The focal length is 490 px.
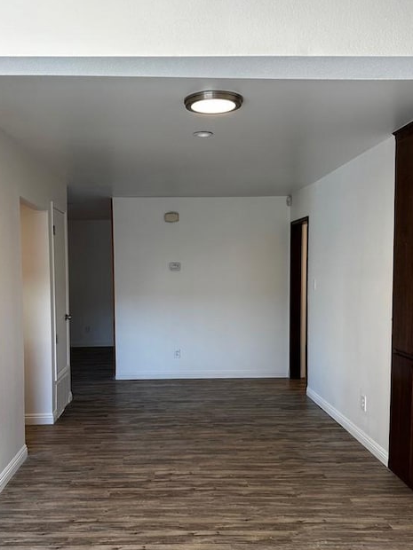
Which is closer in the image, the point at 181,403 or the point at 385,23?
the point at 385,23

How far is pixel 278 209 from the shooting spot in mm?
6623

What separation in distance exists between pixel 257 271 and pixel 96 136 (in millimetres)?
3652

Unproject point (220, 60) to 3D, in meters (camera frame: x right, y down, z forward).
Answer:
(0.04, -0.68, 1.59)

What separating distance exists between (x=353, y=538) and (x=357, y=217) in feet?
8.54

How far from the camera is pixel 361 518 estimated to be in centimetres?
284

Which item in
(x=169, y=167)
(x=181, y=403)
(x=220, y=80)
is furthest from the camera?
(x=181, y=403)

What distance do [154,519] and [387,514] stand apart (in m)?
1.39

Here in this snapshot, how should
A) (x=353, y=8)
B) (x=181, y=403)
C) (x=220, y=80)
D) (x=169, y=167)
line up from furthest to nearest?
(x=181, y=403)
(x=169, y=167)
(x=220, y=80)
(x=353, y=8)

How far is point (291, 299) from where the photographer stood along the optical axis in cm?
661

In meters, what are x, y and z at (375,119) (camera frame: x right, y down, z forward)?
(1.06, -0.98, 3.20)

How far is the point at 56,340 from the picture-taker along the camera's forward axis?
4663 millimetres

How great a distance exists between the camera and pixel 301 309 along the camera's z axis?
6.59m

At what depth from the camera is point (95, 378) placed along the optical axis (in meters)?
6.60

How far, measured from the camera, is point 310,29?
5.21 ft

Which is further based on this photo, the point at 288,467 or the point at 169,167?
the point at 169,167

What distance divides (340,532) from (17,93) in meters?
2.96

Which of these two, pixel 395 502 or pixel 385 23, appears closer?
pixel 385 23

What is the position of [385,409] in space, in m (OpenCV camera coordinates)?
(1.34, 1.02, 3.68)

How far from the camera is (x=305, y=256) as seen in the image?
6.61m

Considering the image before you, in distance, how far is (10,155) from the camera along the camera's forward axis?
3445 mm

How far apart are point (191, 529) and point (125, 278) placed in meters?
4.20

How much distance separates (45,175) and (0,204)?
4.25 feet
